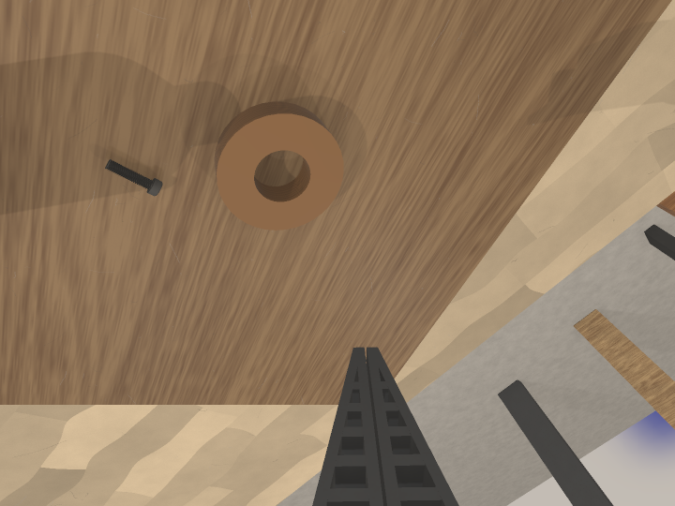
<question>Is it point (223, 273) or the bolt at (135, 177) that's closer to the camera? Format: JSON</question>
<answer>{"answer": "bolt at (135, 177)"}</answer>
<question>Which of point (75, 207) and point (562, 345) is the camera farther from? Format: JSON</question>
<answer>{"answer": "point (562, 345)"}</answer>
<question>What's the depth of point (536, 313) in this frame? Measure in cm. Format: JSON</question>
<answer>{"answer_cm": 207.6}</answer>
